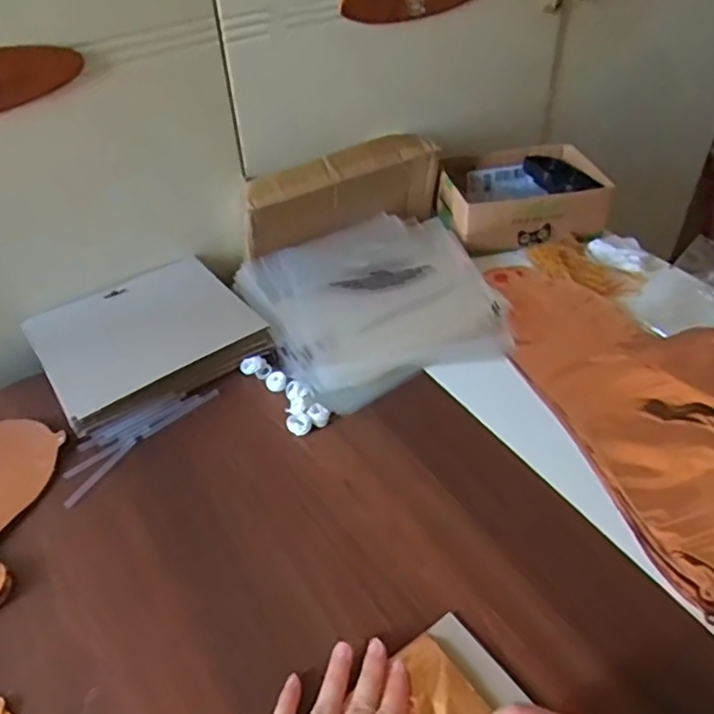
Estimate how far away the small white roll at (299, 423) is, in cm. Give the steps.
Opposite edges: (285, 425), (312, 425)
True span ≈ 2.4 cm
Span in pixels = 312 − 285 = 27 px
Focal length ≈ 630 px
Distance = focal length × true span / span in pixels = 630 × 2.4 / 27 = 56.0 cm
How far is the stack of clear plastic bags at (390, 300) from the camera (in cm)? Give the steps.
Opposite edges: (276, 347), (479, 271)
True span ≈ 23.4 cm
Span in pixels = √((479 − 276)² + (347 − 271)²) = 217 px
Distance = focal length × true span / span in pixels = 630 × 23.4 / 217 = 67.9 cm
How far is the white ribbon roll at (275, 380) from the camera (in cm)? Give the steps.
Opposite edges: (264, 381), (287, 381)
True span ≈ 2.1 cm
Span in pixels = 287 − 264 = 23 px
Distance = focal length × true span / span in pixels = 630 × 2.1 / 23 = 57.5 cm
